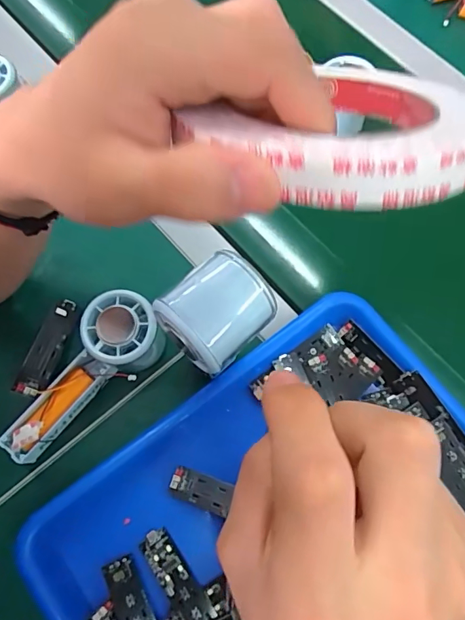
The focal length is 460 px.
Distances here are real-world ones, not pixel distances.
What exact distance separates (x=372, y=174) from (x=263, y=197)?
0.106 feet

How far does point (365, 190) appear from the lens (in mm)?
139

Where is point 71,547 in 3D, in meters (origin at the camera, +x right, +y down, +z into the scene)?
(-0.116, 0.171, 0.333)

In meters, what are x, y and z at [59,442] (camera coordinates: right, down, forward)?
(-0.140, 0.107, 0.375)

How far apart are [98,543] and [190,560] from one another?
69 mm

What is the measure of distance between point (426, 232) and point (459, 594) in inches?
51.14

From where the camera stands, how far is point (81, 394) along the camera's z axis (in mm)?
361

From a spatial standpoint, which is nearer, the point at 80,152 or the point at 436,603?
the point at 436,603

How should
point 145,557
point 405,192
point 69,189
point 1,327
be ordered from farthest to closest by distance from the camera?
point 1,327
point 145,557
point 69,189
point 405,192

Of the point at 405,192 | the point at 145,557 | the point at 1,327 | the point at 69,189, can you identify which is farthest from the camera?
the point at 1,327

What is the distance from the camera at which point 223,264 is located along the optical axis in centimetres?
27.7

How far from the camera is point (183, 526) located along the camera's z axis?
0.352 m

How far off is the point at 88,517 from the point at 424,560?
0.922 feet

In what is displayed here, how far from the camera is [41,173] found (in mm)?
173

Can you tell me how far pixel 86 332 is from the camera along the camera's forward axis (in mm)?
355

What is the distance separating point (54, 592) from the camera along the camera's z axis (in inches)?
12.52

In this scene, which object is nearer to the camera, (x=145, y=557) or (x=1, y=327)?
(x=145, y=557)

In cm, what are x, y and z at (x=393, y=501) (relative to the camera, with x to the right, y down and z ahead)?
(4.4, 5.2, 12.6)

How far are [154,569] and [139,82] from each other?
328mm

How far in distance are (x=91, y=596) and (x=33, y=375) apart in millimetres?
170

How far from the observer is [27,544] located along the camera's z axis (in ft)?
1.045

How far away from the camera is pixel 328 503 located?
11.5cm

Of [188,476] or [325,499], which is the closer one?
[325,499]
